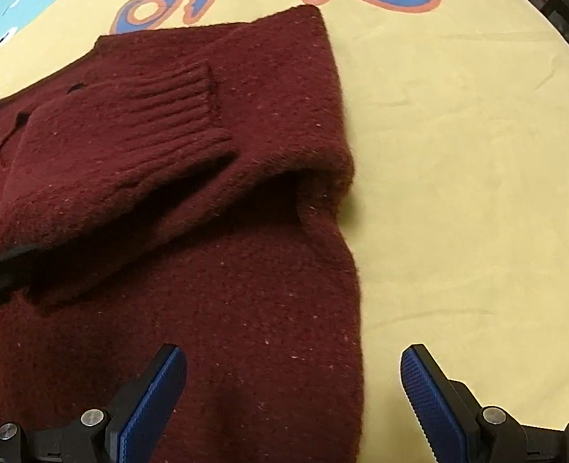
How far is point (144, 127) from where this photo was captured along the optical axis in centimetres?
18.6

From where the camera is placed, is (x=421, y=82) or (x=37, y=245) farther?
(x=421, y=82)

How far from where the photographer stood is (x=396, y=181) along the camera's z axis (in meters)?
0.186

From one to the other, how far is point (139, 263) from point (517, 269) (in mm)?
224

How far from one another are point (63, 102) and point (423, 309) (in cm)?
28.3

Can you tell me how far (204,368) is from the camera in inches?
6.05

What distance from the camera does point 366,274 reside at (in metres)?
0.171

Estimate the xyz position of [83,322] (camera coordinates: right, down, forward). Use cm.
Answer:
(-12.1, 5.2, 16.7)

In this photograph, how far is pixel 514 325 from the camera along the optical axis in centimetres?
15.4

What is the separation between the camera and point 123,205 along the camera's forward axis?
0.485ft

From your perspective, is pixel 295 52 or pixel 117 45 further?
pixel 117 45

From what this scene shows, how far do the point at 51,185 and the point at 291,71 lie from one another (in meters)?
0.151

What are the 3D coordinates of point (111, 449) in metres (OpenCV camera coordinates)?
(-0.042, 0.050, 0.058)

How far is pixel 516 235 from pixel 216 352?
189mm

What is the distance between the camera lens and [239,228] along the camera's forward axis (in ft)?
0.581

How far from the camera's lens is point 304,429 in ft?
0.457

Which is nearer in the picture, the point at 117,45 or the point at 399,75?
the point at 399,75

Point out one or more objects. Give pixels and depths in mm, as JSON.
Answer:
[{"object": "dark red knitted sweater", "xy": [223, 267], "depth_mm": 170}, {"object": "pale yellow cloth", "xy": [464, 106], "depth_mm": 202}, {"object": "yellow printed cloth", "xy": [491, 133], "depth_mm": 194}]
